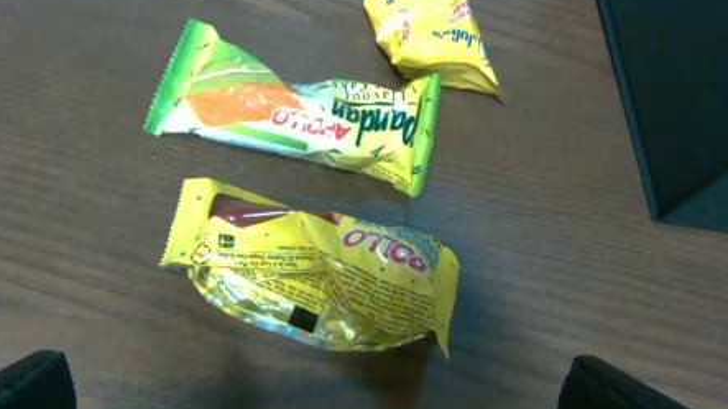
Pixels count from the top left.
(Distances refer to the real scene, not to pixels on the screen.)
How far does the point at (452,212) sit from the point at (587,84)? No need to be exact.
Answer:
120 mm
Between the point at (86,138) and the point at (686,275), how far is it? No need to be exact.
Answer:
267 mm
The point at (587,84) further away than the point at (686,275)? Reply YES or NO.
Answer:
YES
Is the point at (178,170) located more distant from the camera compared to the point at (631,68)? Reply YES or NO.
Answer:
NO
